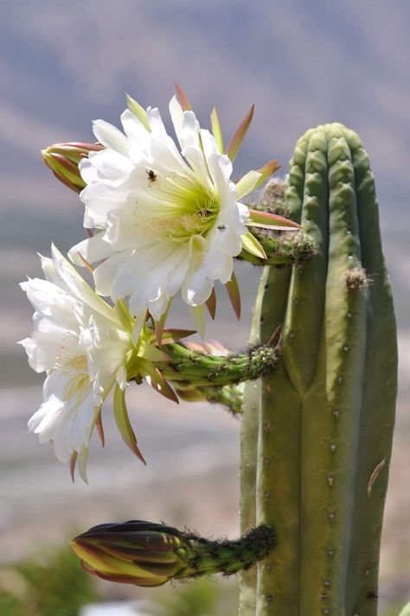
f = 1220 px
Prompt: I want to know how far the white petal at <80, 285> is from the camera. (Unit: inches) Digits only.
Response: 39.6

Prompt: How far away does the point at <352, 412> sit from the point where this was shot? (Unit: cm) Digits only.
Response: 107.8

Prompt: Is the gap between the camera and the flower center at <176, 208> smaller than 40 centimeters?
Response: No.

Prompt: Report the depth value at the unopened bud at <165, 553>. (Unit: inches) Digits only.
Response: 39.9

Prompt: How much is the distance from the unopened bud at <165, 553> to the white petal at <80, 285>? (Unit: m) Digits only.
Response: 0.234

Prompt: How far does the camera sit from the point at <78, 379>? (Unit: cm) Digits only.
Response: 102.6

